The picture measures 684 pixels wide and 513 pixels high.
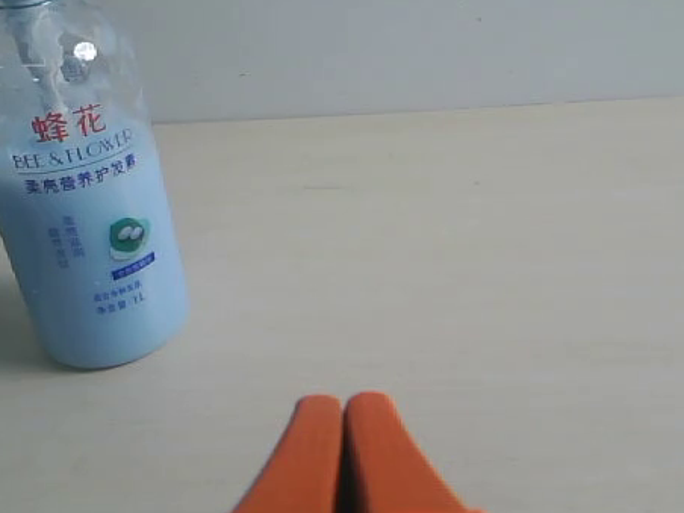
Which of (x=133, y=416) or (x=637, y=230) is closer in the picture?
(x=133, y=416)

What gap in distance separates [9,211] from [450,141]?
37.6 centimetres

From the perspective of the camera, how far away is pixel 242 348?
16.49 inches

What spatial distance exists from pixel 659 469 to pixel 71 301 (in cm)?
29.1

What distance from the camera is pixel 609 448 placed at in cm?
34.5

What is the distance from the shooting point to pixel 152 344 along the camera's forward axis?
415mm

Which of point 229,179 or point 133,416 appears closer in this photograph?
point 133,416

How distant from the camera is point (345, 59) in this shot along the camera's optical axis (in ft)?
2.179

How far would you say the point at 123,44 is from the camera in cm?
35.4

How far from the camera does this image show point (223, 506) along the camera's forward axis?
332mm

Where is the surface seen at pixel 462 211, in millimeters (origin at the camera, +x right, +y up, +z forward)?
(86, 32, 531)

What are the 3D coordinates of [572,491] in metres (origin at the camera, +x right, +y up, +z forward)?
(0.100, -0.101, 0.328)

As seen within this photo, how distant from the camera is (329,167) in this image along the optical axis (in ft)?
1.983

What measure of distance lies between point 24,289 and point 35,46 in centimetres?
13.2

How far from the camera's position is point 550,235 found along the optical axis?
0.498 m

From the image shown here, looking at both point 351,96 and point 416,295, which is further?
point 351,96

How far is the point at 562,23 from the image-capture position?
25.26 inches

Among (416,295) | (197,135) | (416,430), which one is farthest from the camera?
(197,135)

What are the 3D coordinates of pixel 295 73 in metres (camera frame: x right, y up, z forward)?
(-0.042, 0.166, 0.673)

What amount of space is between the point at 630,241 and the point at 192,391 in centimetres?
29.2

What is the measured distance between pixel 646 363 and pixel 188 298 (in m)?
0.264

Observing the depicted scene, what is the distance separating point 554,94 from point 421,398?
40.2 cm

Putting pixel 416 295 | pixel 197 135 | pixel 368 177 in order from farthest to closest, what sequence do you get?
pixel 197 135
pixel 368 177
pixel 416 295
